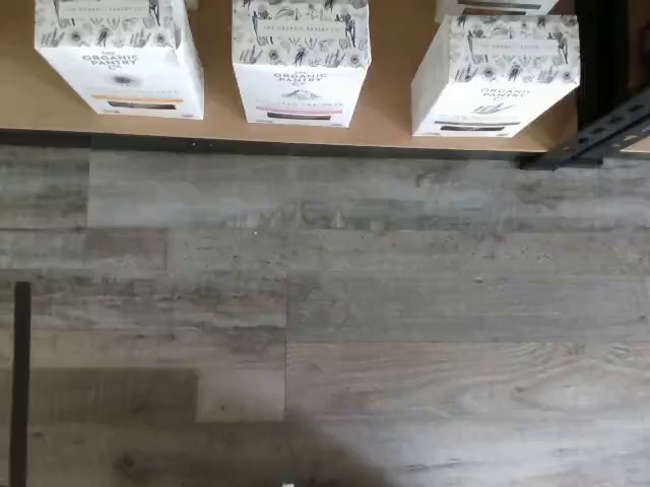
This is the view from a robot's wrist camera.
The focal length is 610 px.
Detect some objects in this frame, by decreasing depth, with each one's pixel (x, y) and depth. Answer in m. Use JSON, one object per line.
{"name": "black metal shelf", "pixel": [612, 119], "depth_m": 0.618}
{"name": "white patterned box", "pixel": [122, 57], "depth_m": 0.552}
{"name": "white patterned box", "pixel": [488, 76], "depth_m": 0.548}
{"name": "white patterned box", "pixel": [295, 63], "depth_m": 0.544}

